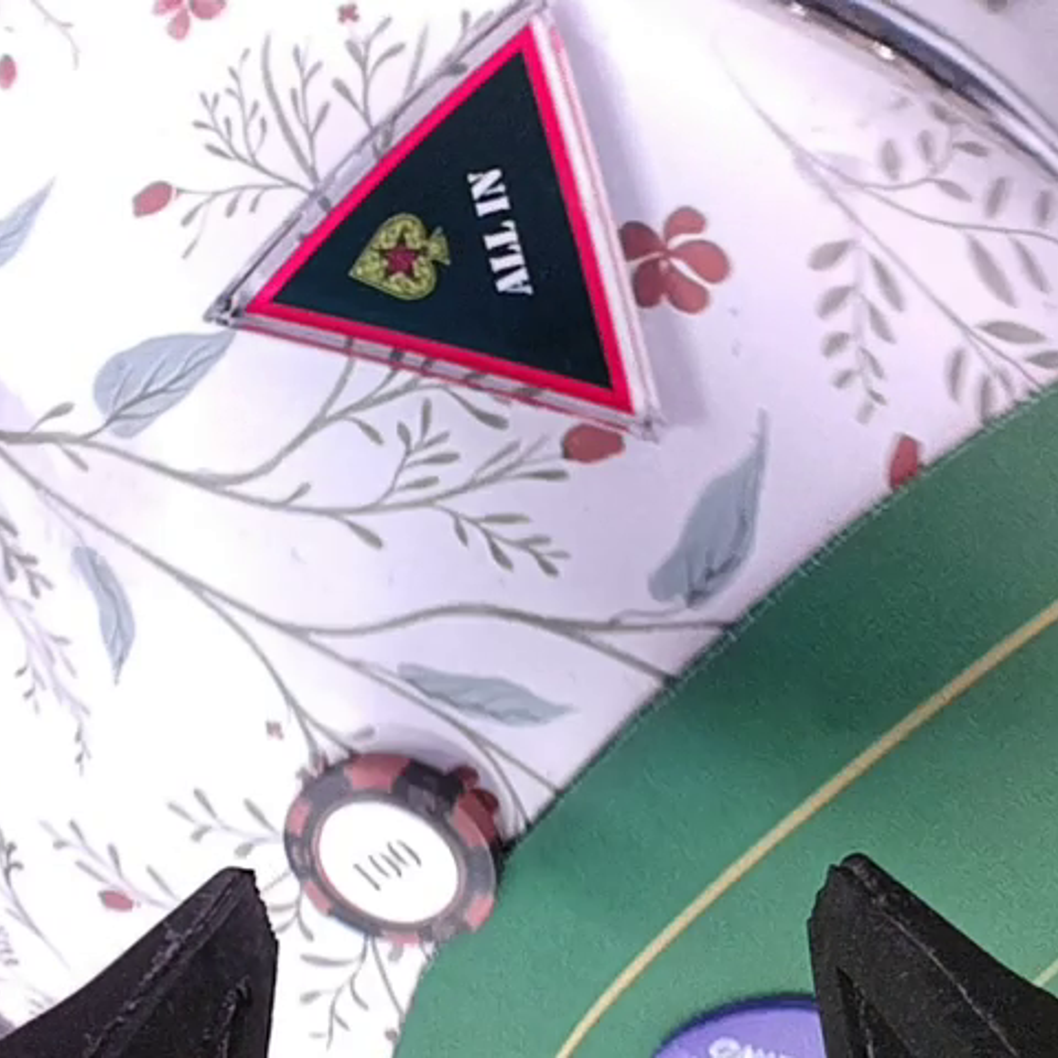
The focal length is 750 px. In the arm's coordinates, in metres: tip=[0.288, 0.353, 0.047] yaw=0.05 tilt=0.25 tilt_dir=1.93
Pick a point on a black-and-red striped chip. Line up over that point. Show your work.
Black-and-red striped chip: pixel (393, 847)
Going straight down, the gripper lands at: (554, 797)
Gap right in the image ≈ -0.027 m
Gap up in the image ≈ -0.008 m
Image right, in the arm's axes = (cos(yaw), sin(yaw)) = (cos(0.05), sin(0.05)) = (0.999, 0.050)
Image up, in the arm's axes = (-sin(yaw), cos(yaw)) = (-0.050, 0.999)
Move = gap right · image right + gap up · image up = -0.027 · (0.999, 0.050) + (-0.008) · (-0.050, 0.999) = (-0.027, -0.009) m
Target = tip + move = (0.288, 0.353) + (-0.027, -0.009) = (0.261, 0.344) m
Length of the move = √((-0.027)² + (-0.009)²) = 0.028 m
Lined up to begin with (within 0.02 m)? 0.028 ≥ 0.02, so no
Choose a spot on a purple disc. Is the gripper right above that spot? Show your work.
Purple disc: pixel (772, 1026)
Going straight down, the gripper lands at: (554, 797)
Gap right in the image ≈ 0.046 m
Gap up in the image ≈ -0.060 m
Image right, in the arm's axes = (cos(yaw), sin(yaw)) = (cos(0.05), sin(0.05)) = (0.999, 0.050)
Image up, in the arm's axes = (-sin(yaw), cos(yaw)) = (-0.050, 0.999)
Move = gap right · image right + gap up · image up = 0.046 · (0.999, 0.050) + (-0.060) · (-0.050, 0.999) = (0.049, -0.058) m
Target = tip + move = (0.288, 0.353) + (0.049, -0.058) = (0.337, 0.295) m
Length of the move = √(0.049² + (-0.058)²) = 0.076 m
Lined up (within 0.02 m)? 0.076 ≥ 0.02, so no
